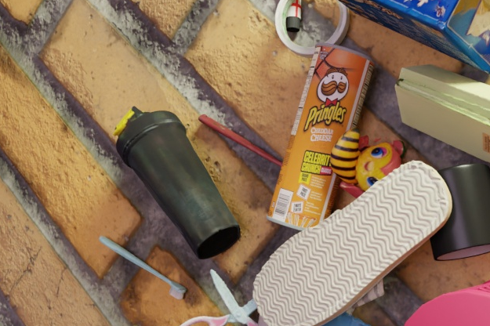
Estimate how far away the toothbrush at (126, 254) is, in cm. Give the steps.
Edge pixels: (98, 239), (185, 295)
Actual size across the view: about 14.7 cm
Size in pixels = sqrt((185 - 98)^2 + (295 - 239)^2) = 103 px
Focal length: about 720 px
Depth = focal length * actual size / size in pixels = 720 * 14.7 / 103 = 102.8 cm
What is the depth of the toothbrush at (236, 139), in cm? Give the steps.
Edge pixels: (199, 116), (282, 165)
Actual size across the view: about 12.7 cm
Size in pixels = sqrt((282 - 199)^2 + (165 - 116)^2) = 96 px
Depth = focal length * actual size / size in pixels = 720 * 12.7 / 96 = 95.2 cm
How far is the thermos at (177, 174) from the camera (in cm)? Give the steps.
Edge pixels: (129, 111), (233, 244)
Actual size across the view: about 22.5 cm
Size in pixels = sqrt((233 - 129)^2 + (244 - 111)^2) = 169 px
Depth = focal length * actual size / size in pixels = 720 * 22.5 / 169 = 95.9 cm
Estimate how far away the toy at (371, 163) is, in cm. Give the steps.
Edge pixels: (340, 186), (400, 141)
Actual size across the view: about 8.8 cm
Size in pixels = sqrt((400 - 340)^2 + (186 - 141)^2) = 75 px
Depth = focal length * actual size / size in pixels = 720 * 8.8 / 75 = 84.5 cm
